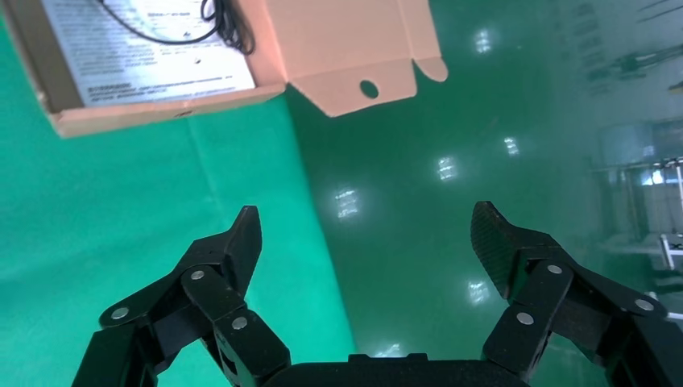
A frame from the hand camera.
- nearest to cam (point 35,257|point 155,140): Point 35,257.
- sensor-to-point 38,19 distance: 10 in.
- farthest of point 200,15 and point 417,147: Point 417,147.
- point 287,172 depth: 15 in.
- point 256,272 z-depth: 14 in.
